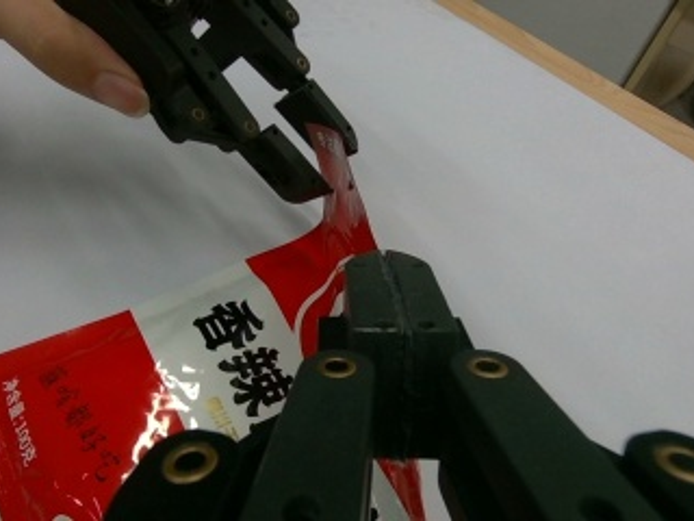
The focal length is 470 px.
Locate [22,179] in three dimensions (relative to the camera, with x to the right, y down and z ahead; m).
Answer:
(-0.178, -0.045, 0.255)

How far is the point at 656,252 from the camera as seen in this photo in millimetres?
279

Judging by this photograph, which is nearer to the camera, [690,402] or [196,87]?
[196,87]

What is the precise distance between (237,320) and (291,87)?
0.109 meters

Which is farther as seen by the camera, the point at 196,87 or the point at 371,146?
the point at 371,146

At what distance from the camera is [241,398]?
0.600 feet

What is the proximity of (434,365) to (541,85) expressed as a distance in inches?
14.90

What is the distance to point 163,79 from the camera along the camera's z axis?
0.537 ft

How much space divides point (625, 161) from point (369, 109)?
0.185 meters

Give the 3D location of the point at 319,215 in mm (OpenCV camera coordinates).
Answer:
(-15, -25, 264)

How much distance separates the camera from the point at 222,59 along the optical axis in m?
0.210

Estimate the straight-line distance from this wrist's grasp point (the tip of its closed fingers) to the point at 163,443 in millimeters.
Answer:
64

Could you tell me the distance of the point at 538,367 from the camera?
220 mm

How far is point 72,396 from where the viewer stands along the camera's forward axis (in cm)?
17.5

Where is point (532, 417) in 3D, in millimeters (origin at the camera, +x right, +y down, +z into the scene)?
(24, 20, 60)

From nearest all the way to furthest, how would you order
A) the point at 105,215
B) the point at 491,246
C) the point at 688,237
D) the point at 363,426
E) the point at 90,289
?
the point at 363,426 → the point at 90,289 → the point at 105,215 → the point at 491,246 → the point at 688,237

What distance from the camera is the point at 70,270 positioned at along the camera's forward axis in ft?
0.727

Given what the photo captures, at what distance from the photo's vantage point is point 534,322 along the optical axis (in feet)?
0.776

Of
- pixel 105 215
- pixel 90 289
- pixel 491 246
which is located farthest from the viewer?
pixel 491 246

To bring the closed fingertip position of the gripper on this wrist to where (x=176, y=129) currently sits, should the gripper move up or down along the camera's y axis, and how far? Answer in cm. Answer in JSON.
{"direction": "up", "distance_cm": 5.5}

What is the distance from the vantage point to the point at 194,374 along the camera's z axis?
0.612 ft

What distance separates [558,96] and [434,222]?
0.196 meters

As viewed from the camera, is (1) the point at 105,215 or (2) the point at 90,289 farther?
(1) the point at 105,215

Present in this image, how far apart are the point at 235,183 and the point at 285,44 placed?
92 mm

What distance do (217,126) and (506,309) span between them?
0.532 feet

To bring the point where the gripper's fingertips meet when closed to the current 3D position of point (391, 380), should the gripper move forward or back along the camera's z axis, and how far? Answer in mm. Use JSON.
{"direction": "back", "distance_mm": 32}

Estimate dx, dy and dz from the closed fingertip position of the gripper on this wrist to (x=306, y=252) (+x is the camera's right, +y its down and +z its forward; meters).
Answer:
(-0.028, -0.010, 0.130)
